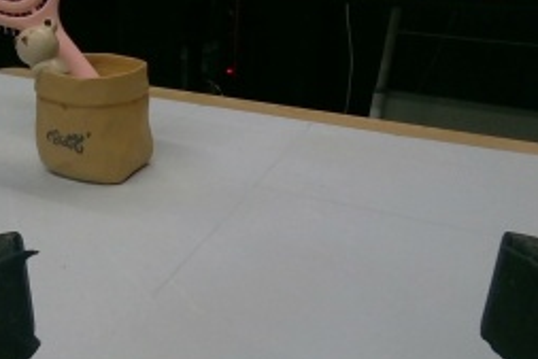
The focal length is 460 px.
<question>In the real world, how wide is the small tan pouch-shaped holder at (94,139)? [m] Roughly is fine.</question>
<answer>Around 0.08 metres</answer>
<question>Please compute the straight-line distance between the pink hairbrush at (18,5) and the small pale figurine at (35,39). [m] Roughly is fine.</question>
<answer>Around 0.03 metres</answer>
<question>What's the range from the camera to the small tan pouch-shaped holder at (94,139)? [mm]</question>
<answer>Around 312 millimetres</answer>
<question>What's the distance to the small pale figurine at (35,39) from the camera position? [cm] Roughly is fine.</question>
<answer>Around 29 centimetres</answer>
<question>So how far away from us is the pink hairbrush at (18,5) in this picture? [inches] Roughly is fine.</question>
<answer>Around 12 inches</answer>
